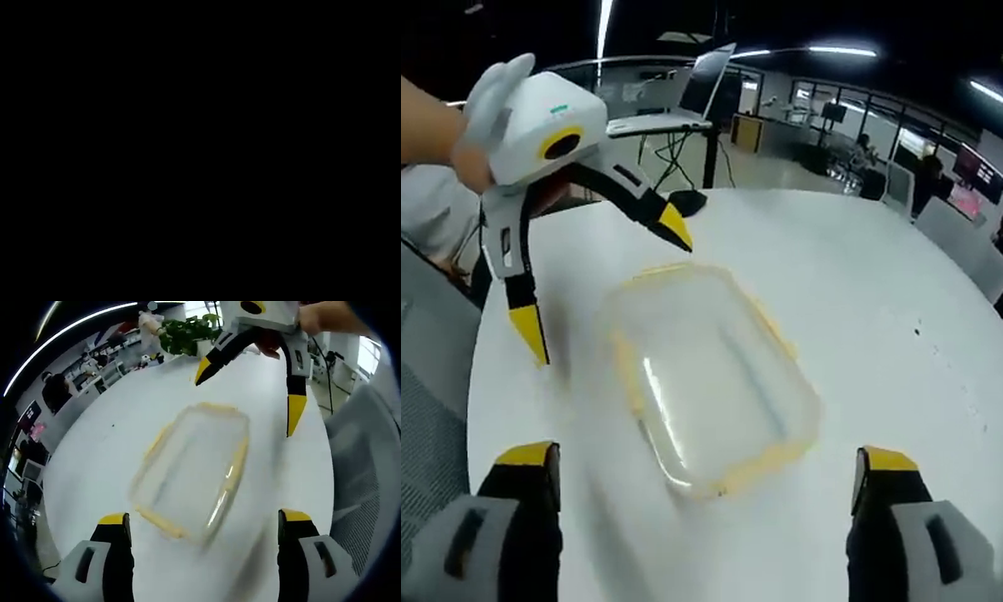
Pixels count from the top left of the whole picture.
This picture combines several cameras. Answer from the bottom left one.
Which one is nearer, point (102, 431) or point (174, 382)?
point (102, 431)

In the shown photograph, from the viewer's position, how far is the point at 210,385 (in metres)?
0.39

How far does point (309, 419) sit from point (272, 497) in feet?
0.75

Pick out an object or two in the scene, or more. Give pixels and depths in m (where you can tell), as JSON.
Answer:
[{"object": "round white table", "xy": [125, 420], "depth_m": 0.356}, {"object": "green potted plant", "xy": [188, 332]}]

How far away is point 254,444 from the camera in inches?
9.08

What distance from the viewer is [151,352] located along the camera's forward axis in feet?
2.58

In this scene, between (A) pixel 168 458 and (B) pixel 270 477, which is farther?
(A) pixel 168 458

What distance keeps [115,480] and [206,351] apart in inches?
26.27

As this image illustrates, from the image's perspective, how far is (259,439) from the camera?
0.23m

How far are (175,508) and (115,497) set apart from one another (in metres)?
0.13

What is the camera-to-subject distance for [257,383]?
363 millimetres

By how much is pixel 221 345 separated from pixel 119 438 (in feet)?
1.07

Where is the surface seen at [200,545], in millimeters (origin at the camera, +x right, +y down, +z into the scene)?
(-5, 126, 148)

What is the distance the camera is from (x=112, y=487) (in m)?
0.22

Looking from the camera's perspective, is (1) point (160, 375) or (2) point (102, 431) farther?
(1) point (160, 375)

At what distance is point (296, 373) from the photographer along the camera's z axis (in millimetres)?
100

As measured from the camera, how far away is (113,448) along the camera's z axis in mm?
290

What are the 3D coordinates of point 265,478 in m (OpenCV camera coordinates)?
(0.096, 0.041, 0.190)
